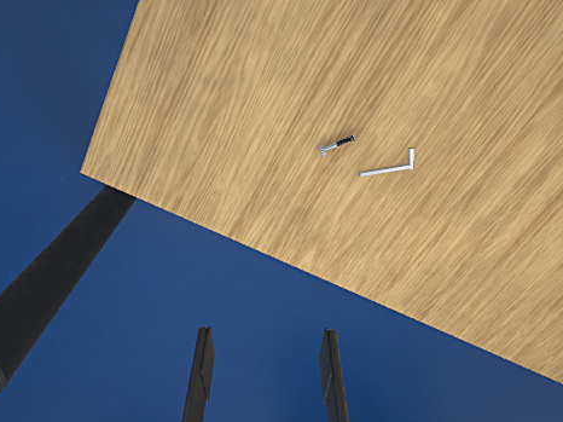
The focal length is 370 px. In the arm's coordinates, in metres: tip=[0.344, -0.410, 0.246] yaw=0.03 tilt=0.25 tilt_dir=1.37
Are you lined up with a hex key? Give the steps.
Hex key: pixel (393, 168)
Going straight down, the gripper lands at: (255, 138)
Gap right in the picture: about 0.154 m
Gap up in the picture: about -0.033 m
Picture right, in the arm's axes = (cos(yaw), sin(yaw)) = (cos(0.03), sin(0.03)) = (1.000, 0.030)
Picture up, in the arm's axes = (-sin(yaw), cos(yaw)) = (-0.030, 1.000)
Move = gap right * picture right + gap up * picture up = 0.154 * (1.000, 0.030) + (-0.033) * (-0.030, 1.000) = (0.155, -0.028) m
New position = tip + move = (0.344, -0.410) + (0.155, -0.028) = (0.499, -0.438) m
Length of the move = sqrt(0.155^2 + (-0.028)^2) = 0.158 m
Lined up (within 0.02 m)? 0.158 >= 0.02, so no
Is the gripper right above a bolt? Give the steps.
Bolt: pixel (334, 145)
Going straight down, the gripper lands at: (255, 138)
Gap right in the picture: about 0.083 m
Gap up in the picture: about -0.005 m
Picture right, in the arm's axes = (cos(yaw), sin(yaw)) = (cos(0.03), sin(0.03)) = (1.000, 0.030)
Picture up, in the arm's axes = (-sin(yaw), cos(yaw)) = (-0.030, 1.000)
Move = gap right * picture right + gap up * picture up = 0.083 * (1.000, 0.030) + (-0.005) * (-0.030, 1.000) = (0.083, -0.003) m
New position = tip + move = (0.344, -0.410) + (0.083, -0.003) = (0.427, -0.413) m
Length of the move = sqrt(0.083^2 + (-0.003)^2) = 0.083 m
Lined up (within 0.02 m)? 0.083 >= 0.02, so no
